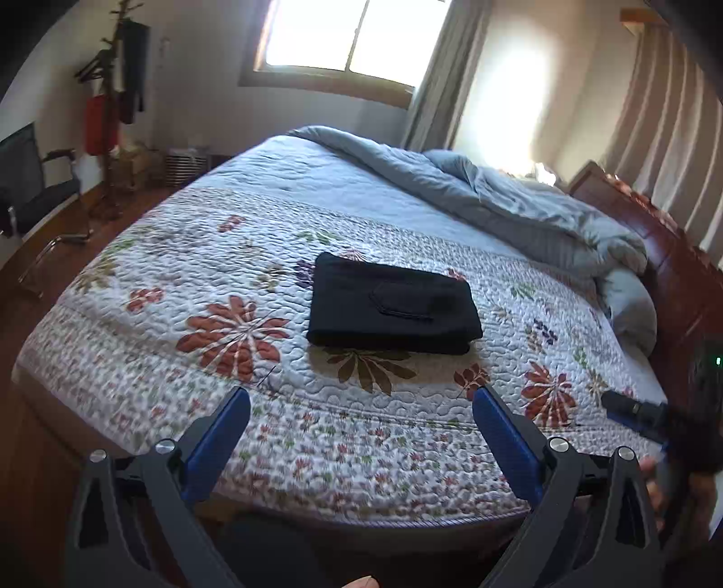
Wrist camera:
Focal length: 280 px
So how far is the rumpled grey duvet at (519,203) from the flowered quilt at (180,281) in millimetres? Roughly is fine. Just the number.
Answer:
1209
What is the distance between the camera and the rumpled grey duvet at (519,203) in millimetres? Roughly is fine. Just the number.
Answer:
977
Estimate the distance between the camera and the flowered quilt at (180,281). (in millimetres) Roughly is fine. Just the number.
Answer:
446
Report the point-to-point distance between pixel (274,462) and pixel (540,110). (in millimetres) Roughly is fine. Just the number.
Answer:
2672
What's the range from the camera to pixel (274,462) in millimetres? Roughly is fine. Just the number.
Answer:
286
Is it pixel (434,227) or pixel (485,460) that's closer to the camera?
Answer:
pixel (485,460)
